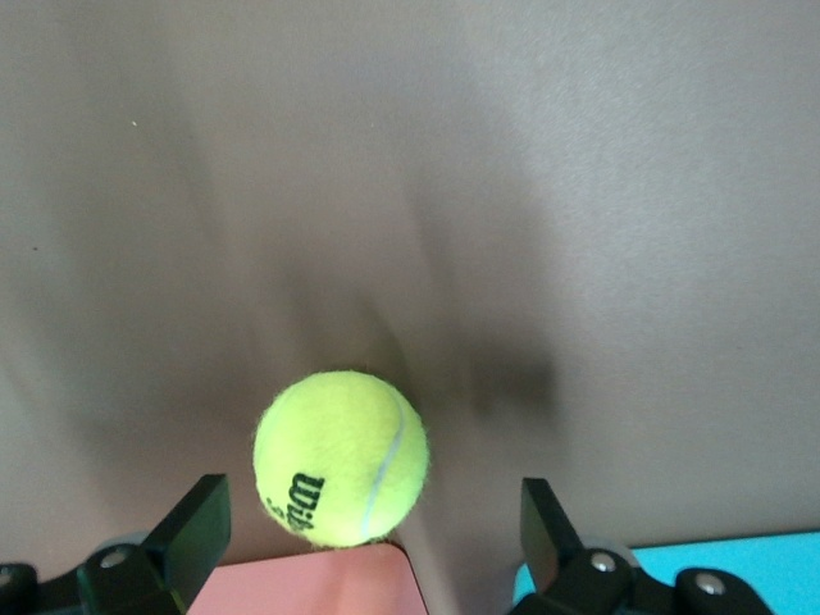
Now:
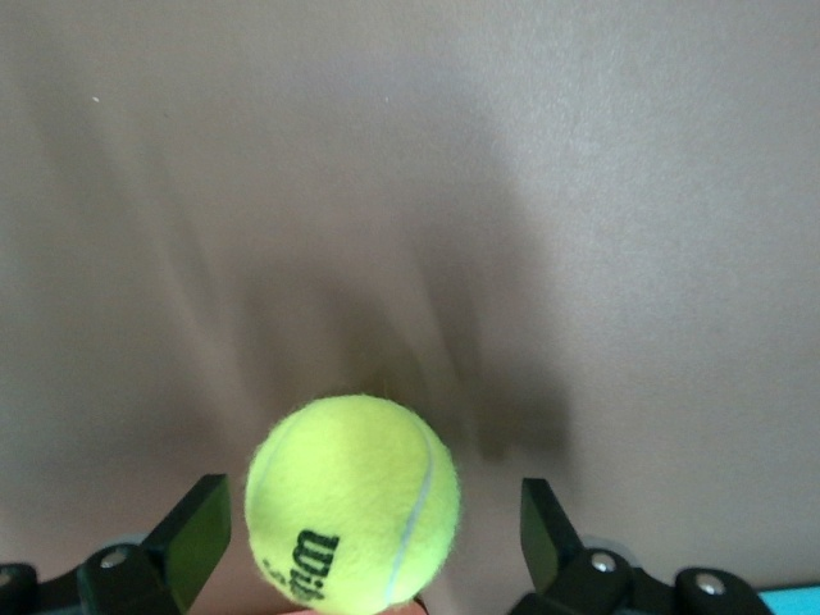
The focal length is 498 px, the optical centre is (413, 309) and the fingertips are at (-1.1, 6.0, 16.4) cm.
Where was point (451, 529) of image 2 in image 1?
[419, 480]
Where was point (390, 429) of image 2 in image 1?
[368, 398]
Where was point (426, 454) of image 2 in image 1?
[398, 418]
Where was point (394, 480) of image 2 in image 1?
[369, 437]
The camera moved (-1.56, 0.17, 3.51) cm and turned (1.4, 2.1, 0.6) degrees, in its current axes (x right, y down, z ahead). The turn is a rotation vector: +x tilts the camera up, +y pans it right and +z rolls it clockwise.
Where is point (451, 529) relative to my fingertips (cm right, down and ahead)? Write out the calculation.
In image 1: (419, 480)
Lens distortion: small
Corrected for the turn = (419, 480) rotated by (-1.4, -2.1, -0.6) degrees = (403, 494)
Parallax in x = 403 - 451 = -48 px
Pixels from centre = 403 - 413 = -10 px
Depth = (focal length * move right - pixels from centre * move ahead) / parallax = (498 * (-1.56) - (-10) * 3.51) / (-48) = (-776.88 - (-35.1)) / (-48) = -741.78 / (-48) = 15.5 cm
Right of the camera = (x - centre x) * depth / focal length = (451 - 413) * 15.5 / 498 = 1.2 cm
Down from the camera = (y - centre y) * depth / focal length = (529 - 309) * 15.5 / 498 = 6.8 cm
From the fingertips = (right, down, depth) - fingertips = (1.2, 6.8, 15.5) - (-1.1, 6.0, 16.4) = (2.3, 0.8, -0.9) cm
Would closing now pinch that exact spot? maybe
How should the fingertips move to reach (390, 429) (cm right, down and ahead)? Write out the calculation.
In image 1: (368, 398)
Lens distortion: small
Corrected for the turn = (368, 398) rotated by (-1.4, -2.1, -0.6) degrees = (350, 412)
Parallax in x = 350 - 390 = -40 px
Pixels from centre = 350 - 413 = -63 px
Depth = (focal length * move right - pixels from centre * move ahead) / parallax = (498 * (-1.56) - (-63) * 3.51) / (-40) = (-776.88 - (-221.13)) / (-40) = -555.75 / (-40) = 13.9 cm
Right of the camera = (x - centre x) * depth / focal length = (390 - 413) * 13.9 / 498 = -0.6 cm
Down from the camera = (y - centre y) * depth / focal length = (429 - 309) * 13.9 / 498 = 3.3 cm
From the fingertips = (right, down, depth) - fingertips = (-0.6, 3.3, 13.9) - (-1.1, 6.0, 16.4) = (0.5, -2.7, -2.5) cm
Would closing now pinch that exact spot? no
